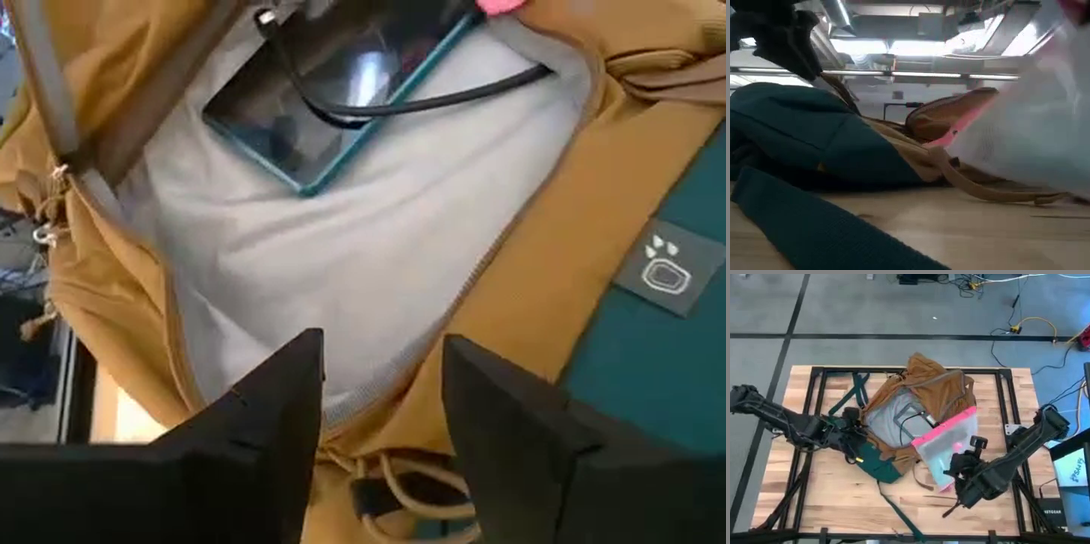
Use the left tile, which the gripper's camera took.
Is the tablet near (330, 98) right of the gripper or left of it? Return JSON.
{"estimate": "left"}
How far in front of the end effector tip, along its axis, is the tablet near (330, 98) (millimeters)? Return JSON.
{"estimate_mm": 189}
